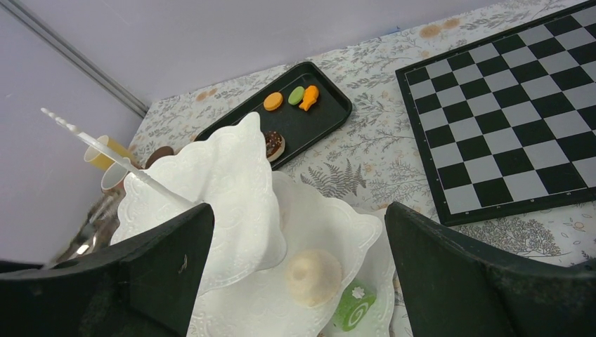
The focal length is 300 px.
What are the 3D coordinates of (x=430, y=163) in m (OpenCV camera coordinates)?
(0.188, -0.012, 0.439)

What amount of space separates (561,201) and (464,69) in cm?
25.9

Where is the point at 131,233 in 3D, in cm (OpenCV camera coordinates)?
(-14.4, 5.2, 25.6)

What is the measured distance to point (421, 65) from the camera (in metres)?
0.547

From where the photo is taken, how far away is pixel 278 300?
30.7cm

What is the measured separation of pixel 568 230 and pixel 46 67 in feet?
3.657

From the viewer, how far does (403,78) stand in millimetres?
548

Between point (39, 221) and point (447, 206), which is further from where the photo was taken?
point (39, 221)

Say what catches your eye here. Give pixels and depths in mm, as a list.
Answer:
- green roll (353,302): 352 mm

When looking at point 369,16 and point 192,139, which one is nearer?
point 369,16

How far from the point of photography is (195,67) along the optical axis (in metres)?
0.835

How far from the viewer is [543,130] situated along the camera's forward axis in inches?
15.40

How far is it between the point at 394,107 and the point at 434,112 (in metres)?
0.083

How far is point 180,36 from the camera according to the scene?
755mm

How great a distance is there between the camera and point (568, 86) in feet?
1.340

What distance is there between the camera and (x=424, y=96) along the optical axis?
504mm

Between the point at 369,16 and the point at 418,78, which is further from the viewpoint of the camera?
the point at 369,16

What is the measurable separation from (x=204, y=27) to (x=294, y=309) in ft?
2.237
